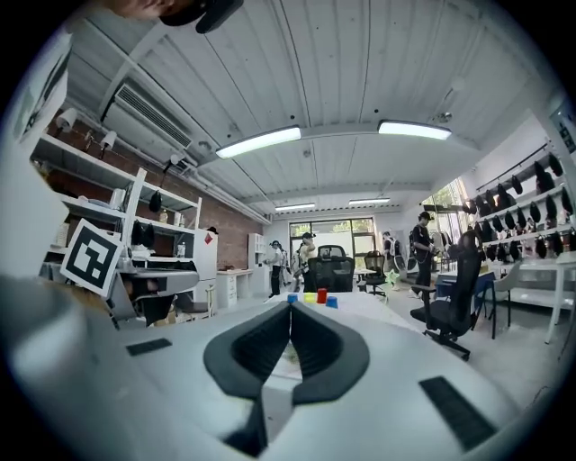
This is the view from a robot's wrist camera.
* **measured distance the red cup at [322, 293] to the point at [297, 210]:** 4.23 m
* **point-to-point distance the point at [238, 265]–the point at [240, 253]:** 0.37 m
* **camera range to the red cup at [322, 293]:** 0.72 m
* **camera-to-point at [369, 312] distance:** 0.51 m
